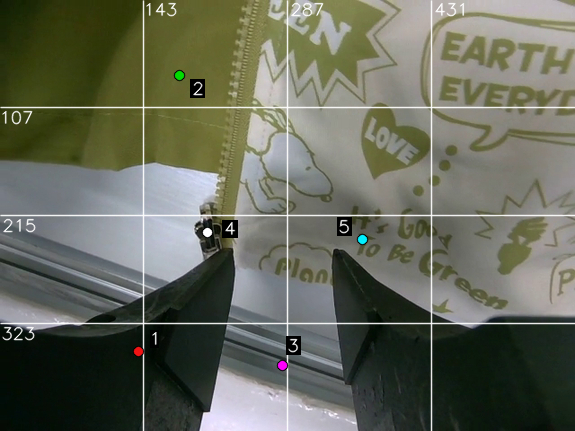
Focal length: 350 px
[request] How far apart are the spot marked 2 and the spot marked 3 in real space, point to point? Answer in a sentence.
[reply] A string stretched from the spot marked 2 to the spot marked 3 would measure 156mm.
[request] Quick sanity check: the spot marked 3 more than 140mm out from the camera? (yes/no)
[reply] Yes.
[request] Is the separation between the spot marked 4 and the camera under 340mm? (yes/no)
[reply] Yes.
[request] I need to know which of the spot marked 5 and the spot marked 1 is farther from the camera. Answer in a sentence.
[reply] Ranking the spot marked 5 and the spot marked 1 by depth, the farther comes out as the spot marked 5.
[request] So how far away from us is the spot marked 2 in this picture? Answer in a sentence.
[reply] The distance from the camera to the spot marked 2 is 127mm.
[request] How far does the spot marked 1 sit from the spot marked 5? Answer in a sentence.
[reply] The vector from the spot marked 5 to the spot marked 1 has a length of 107mm.
